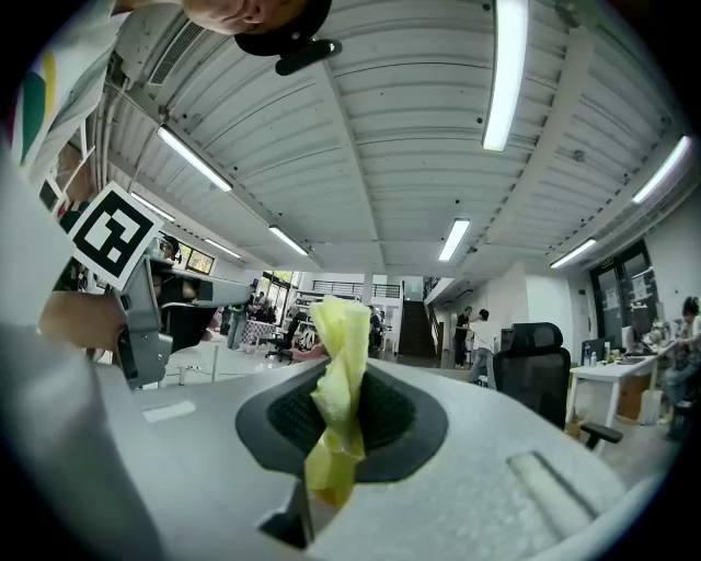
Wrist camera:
In the depth comparison of point column 397, row 184 and point column 251, row 339, the closer one is point column 397, row 184.
From the viewpoint of this photo, point column 496, row 258 is 2.9 meters away.
Point column 429, row 236 and point column 452, row 241 differ in depth, and the closer of them is point column 452, row 241.
